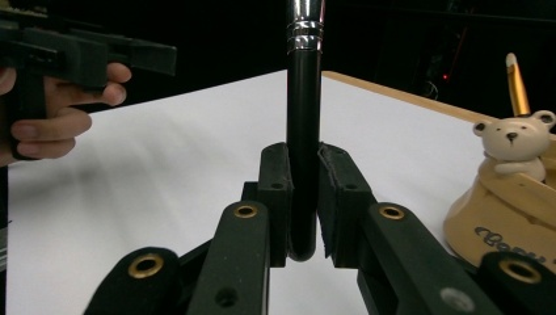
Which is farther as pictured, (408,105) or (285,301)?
(408,105)

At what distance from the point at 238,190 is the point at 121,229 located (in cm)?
10.1

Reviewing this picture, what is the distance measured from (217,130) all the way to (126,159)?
0.112 meters

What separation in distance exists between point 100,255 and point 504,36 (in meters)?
1.756

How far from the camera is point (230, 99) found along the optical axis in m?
0.467

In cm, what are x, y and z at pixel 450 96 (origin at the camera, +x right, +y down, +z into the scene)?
(104.9, -37.0, 171.9)

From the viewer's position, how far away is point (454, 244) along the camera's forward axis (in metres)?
0.196

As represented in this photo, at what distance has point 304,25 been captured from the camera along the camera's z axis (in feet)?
0.277

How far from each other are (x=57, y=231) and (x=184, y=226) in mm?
102

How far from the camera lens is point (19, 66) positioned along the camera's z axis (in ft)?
0.493

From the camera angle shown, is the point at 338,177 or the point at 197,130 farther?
the point at 197,130

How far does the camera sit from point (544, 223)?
147 millimetres

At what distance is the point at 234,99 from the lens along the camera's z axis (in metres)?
0.467

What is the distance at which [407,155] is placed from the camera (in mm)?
317

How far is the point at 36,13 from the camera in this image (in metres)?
0.206

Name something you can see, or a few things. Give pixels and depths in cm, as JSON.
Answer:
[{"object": "tan pouch-shaped holder", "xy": [505, 210], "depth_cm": 16.0}, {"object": "black brush handle", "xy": [304, 118], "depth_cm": 8.6}]

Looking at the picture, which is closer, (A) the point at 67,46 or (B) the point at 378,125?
(A) the point at 67,46

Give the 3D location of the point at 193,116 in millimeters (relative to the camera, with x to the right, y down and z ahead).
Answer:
(-122, -60, 412)
